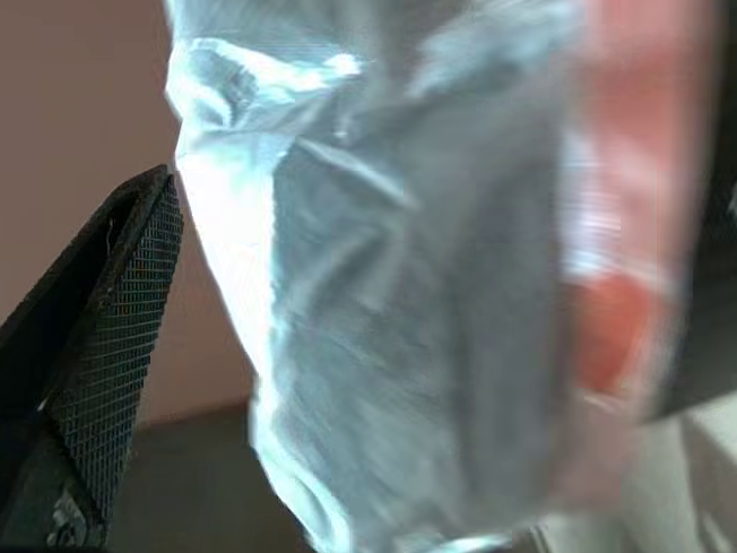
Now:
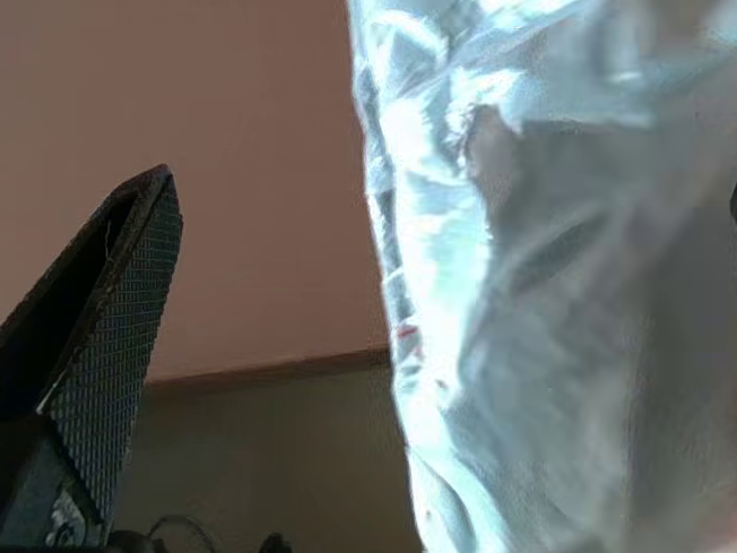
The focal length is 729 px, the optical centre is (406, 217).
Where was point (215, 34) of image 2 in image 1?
[146, 76]
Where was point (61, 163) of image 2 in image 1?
[10, 215]
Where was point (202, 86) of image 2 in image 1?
[140, 127]
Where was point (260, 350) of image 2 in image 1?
[226, 377]
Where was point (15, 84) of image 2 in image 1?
out of view
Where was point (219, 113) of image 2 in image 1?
[159, 151]
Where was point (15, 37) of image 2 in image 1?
out of view
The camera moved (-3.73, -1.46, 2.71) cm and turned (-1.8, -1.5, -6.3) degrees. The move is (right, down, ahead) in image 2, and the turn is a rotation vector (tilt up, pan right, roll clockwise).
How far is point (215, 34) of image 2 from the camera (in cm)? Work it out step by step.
Same point in image 1: (146, 76)
Lens distortion: small
Without the rotation = (146, 76) rotated by (1.8, 1.5, 6.3) degrees = (184, 27)
Shift in x = 184 − 215 = -31 px
Pixels from centre = 184 − 406 = -222 px
Depth = (focal length × move right − pixels from centre × move ahead) / shift = (729 × (-3.73) − (-222) × 2.71) / (-31) = (-2719.17 − (-601.62)) / (-31) = -2117.55 / (-31) = 68.3 cm
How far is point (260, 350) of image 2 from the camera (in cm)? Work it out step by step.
Same point in image 1: (226, 377)
Lens distortion: small
Without the rotation = (226, 377) rotated by (1.8, 1.5, 6.3) degrees = (232, 333)
Shift in x = 232 − 260 = -28 px
Pixels from centre = 232 − 406 = -174 px
Depth = (focal length × move right − pixels from centre × move ahead) / shift = (729 × (-3.73) − (-174) × 2.71) / (-28) = (-2719.17 − (-471.54)) / (-28) = -2247.63 / (-28) = 80.3 cm
